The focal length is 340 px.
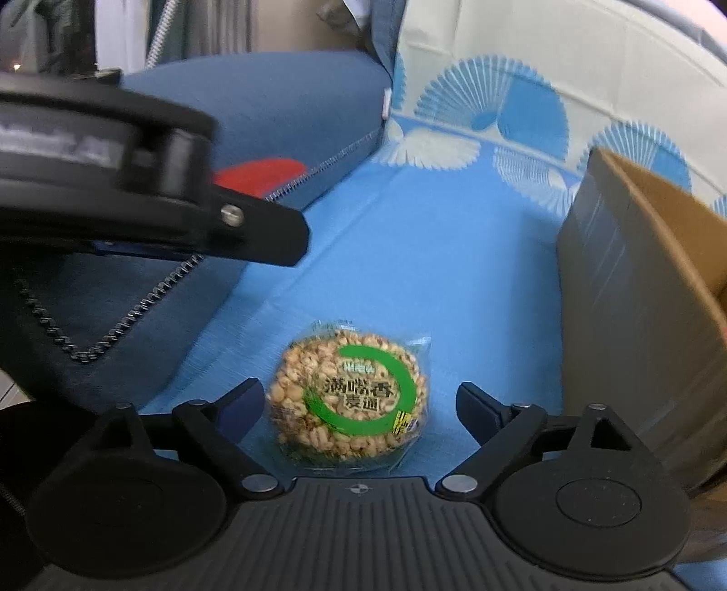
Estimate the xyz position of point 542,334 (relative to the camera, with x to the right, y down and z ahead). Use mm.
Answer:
(146, 23, 244)

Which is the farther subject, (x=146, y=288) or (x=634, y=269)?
(x=146, y=288)

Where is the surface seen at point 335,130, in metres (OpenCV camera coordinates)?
(-0.031, -0.213, 0.374)

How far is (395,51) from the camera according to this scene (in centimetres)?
47.7

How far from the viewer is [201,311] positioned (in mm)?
228

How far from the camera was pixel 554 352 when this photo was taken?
0.23 m

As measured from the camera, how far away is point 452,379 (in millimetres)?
210

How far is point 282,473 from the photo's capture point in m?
0.15

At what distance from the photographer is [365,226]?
1.112 ft

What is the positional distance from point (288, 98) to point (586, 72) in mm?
520

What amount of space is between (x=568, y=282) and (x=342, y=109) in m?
0.33

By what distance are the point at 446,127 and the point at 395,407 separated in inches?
22.13

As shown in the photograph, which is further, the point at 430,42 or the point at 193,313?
the point at 430,42

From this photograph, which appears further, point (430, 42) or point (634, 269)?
point (430, 42)

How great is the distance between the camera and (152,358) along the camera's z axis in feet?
0.60

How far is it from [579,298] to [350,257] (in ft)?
0.65

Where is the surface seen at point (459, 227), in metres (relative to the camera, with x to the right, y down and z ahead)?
(0.108, -0.085, 0.355)

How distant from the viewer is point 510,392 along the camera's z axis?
0.20 meters

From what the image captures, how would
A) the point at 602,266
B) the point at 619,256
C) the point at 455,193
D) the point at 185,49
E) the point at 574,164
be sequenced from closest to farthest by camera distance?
1. the point at 619,256
2. the point at 602,266
3. the point at 455,193
4. the point at 574,164
5. the point at 185,49

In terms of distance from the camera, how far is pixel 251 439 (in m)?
0.17

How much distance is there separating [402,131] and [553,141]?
0.901ft

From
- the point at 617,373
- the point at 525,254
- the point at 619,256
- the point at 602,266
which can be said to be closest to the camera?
the point at 617,373

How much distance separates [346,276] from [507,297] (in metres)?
0.14
